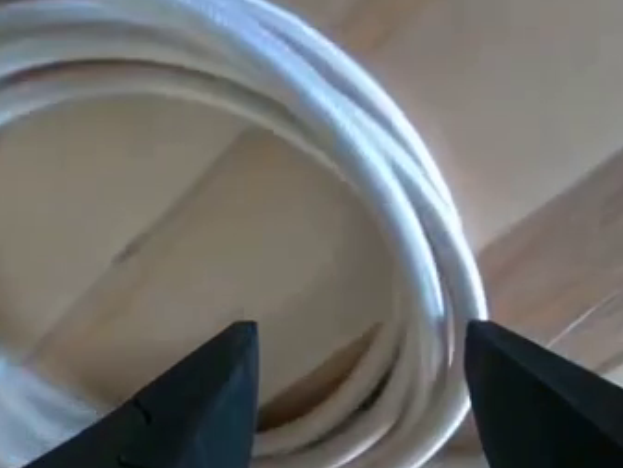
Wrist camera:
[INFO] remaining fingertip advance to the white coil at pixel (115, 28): 1.2 centimeters
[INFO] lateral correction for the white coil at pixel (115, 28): left
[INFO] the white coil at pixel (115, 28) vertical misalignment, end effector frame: 5.4 centimeters up
